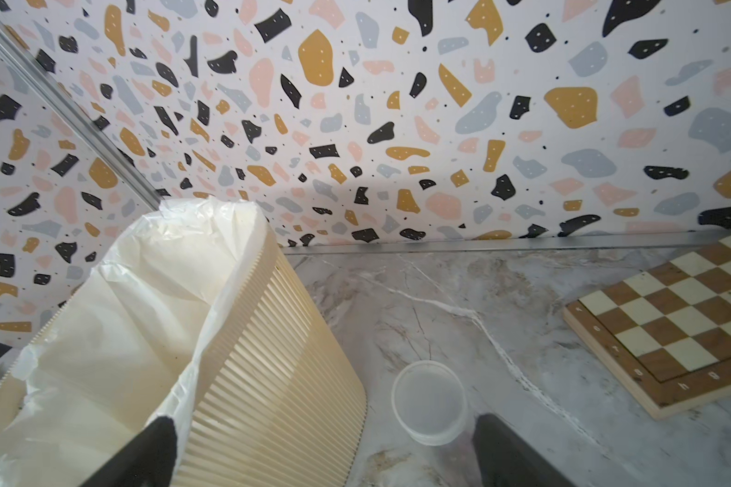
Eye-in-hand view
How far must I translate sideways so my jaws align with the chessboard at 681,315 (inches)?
14 in to the right.
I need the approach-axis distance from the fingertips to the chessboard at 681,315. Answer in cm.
20 cm.
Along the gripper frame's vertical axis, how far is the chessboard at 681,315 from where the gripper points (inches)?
4 in down.
